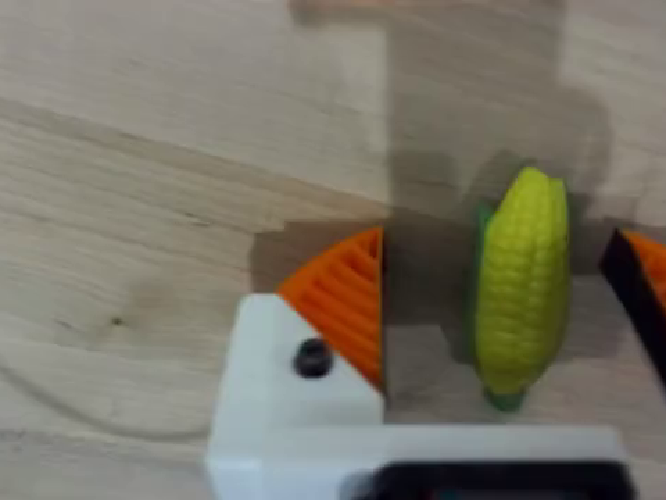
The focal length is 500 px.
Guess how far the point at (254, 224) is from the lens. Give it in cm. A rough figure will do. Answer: 18cm
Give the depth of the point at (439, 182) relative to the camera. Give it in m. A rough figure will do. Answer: 0.17m
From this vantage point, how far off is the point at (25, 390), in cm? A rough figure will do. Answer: 20cm
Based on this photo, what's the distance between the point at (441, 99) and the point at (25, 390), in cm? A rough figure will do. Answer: 19cm
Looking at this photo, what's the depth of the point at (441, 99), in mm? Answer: 166mm
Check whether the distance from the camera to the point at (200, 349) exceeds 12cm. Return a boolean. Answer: True
